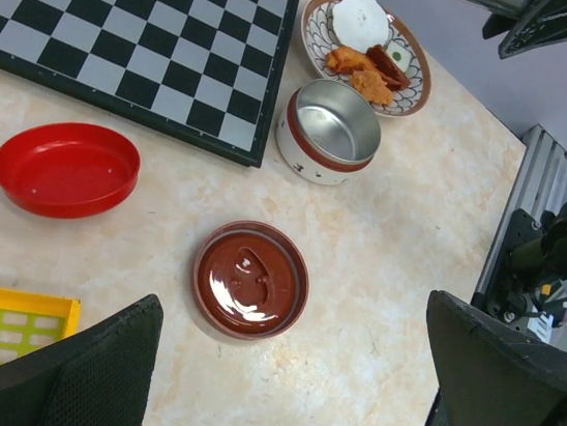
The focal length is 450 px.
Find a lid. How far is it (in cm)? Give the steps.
Location: (248, 273)
Edges: (250, 221), (250, 338)
Span in the image = 338 - 221 = 117 px
Actual span ≈ 11.5 cm
Distance = focal length * actual span / span in the image = 450 * 11.5 / 117 = 44.2 cm
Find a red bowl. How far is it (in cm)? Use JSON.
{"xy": [65, 167], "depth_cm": 39.8}
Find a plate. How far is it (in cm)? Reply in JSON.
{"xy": [318, 36], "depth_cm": 59.5}
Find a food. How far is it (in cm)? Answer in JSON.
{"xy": [361, 26], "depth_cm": 62.5}
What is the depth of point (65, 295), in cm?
37.0
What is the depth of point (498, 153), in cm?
70.8
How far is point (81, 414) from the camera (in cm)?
9.0
